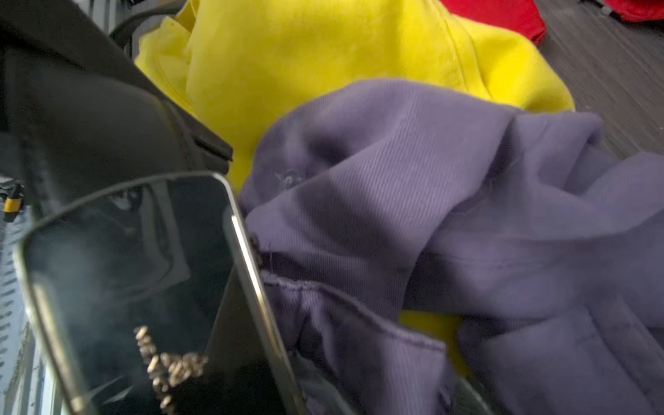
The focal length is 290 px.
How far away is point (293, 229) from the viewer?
0.12m

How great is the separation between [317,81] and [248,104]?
43mm

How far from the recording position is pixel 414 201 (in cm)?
10.3

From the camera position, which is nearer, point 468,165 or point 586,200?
point 468,165

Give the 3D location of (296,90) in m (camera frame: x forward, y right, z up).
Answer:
(0.169, -0.021, 0.062)

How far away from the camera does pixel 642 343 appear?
0.11 metres

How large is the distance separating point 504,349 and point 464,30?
153 mm

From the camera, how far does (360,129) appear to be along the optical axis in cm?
12.1

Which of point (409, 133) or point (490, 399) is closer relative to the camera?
point (490, 399)

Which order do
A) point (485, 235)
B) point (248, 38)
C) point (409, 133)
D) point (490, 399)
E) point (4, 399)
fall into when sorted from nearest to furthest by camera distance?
point (490, 399), point (409, 133), point (485, 235), point (248, 38), point (4, 399)

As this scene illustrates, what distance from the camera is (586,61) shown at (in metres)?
0.27

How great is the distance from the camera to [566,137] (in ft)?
0.43

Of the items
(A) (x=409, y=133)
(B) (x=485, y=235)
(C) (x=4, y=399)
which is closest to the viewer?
(A) (x=409, y=133)

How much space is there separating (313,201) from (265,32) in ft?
0.33

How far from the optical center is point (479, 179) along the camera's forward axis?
0.11 m

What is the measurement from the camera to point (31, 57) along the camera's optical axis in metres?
0.08

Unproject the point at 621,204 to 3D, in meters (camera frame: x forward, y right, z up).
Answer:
(0.125, 0.125, 0.001)

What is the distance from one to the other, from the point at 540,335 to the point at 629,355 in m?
0.03

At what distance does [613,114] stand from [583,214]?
0.608 feet

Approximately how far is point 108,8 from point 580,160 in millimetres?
578

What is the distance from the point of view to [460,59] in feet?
0.53

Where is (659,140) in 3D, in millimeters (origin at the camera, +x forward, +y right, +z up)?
(224, 249, 47)

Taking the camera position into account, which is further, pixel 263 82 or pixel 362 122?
pixel 263 82
